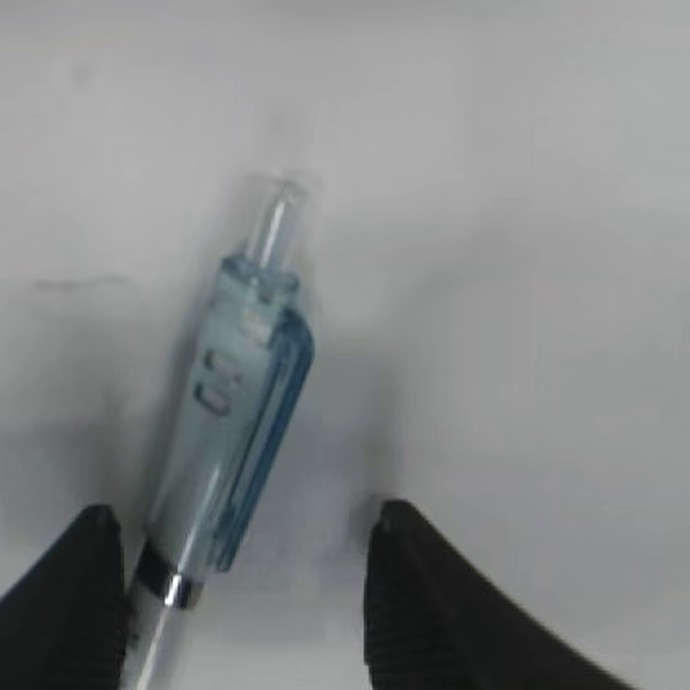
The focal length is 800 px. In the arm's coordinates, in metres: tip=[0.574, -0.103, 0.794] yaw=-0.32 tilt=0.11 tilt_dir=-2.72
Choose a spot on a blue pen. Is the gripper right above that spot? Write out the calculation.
Blue pen: pixel (230, 441)
Where the gripper would land: (240, 527)
Gap right in the picture ≈ -0.002 m
Gap up in the picture ≈ 0.018 m
Picture right, in the arm's axes = (cos(yaw), sin(yaw)) = (cos(-0.32), sin(-0.32)) = (0.949, -0.315)
Picture up, in the arm's axes = (-sin(yaw), cos(yaw)) = (0.315, 0.949)
Move = gap right * picture right + gap up * picture up = -0.002 * (0.949, -0.315) + 0.018 * (0.315, 0.949) = (0.004, 0.018) m
New position = tip + move = (0.574, -0.103) + (0.004, 0.018) = (0.578, -0.085) m
Distance to move = sqrt(0.004^2 + 0.018^2) = 0.018 m
Lined up (within 0.02 m)? 0.018 < 0.02, so yes
